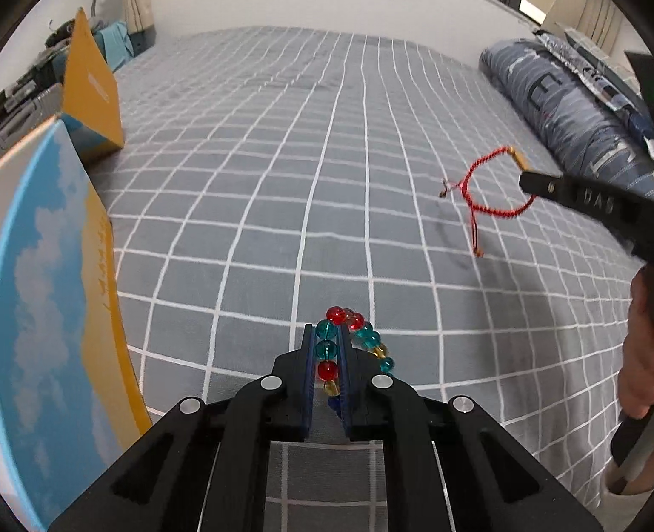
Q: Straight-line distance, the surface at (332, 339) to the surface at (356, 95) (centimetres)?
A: 48.6 cm
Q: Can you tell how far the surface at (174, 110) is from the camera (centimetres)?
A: 33.9 cm
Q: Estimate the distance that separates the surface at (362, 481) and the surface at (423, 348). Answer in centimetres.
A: 9.4 cm
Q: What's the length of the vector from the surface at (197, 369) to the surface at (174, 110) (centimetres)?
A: 43.3 cm
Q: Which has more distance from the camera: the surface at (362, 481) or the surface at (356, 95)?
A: The surface at (356, 95)
